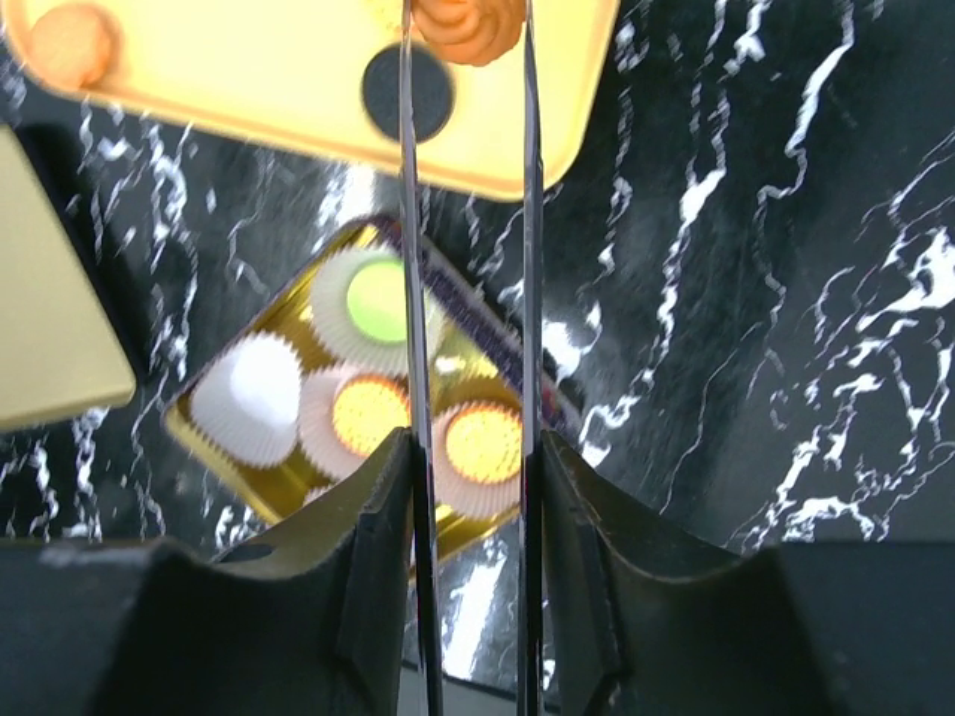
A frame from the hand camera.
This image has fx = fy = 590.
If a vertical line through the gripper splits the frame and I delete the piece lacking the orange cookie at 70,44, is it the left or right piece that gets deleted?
right

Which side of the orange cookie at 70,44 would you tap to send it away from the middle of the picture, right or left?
right

